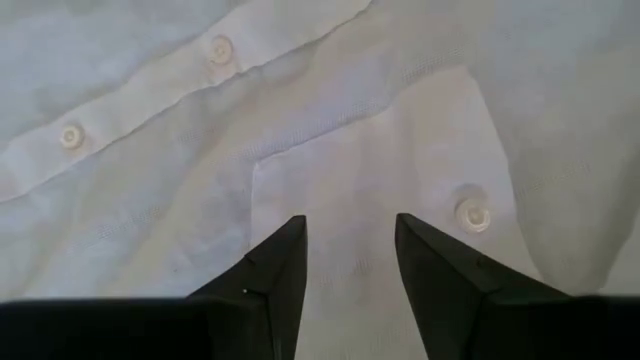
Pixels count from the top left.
depth from camera for the spot at pixel x=558, y=231
a. 12.9 centimeters b. 23.3 centimeters
Answer:
a. 12.9 centimeters
Say the depth of the spot at pixel x=323, y=344.
a. 37.5 centimeters b. 13.6 centimeters c. 22.6 centimeters
Answer:
b. 13.6 centimeters
Which is the more distant of the spot at pixel x=466, y=237 and the spot at pixel x=225, y=136?
a. the spot at pixel x=225, y=136 b. the spot at pixel x=466, y=237
Answer:
a. the spot at pixel x=225, y=136
Camera-to-spot at pixel x=321, y=325 range?
a. 3.6 centimeters b. 8.8 centimeters c. 13.8 centimeters d. 5.6 centimeters
Answer:
c. 13.8 centimeters
At what distance from the camera does the spot at pixel x=231, y=107 appear?
a. 31.9 centimeters b. 60.5 centimeters c. 16.8 centimeters
Answer:
c. 16.8 centimeters
The spot at pixel x=568, y=192 is less than 8 centimeters from camera, true?
a. No b. Yes
Answer:
a. No
So how far is the spot at pixel x=323, y=344 from the spot at pixel x=466, y=237?
a. 3.6 centimeters b. 7.5 centimeters
Answer:
b. 7.5 centimeters
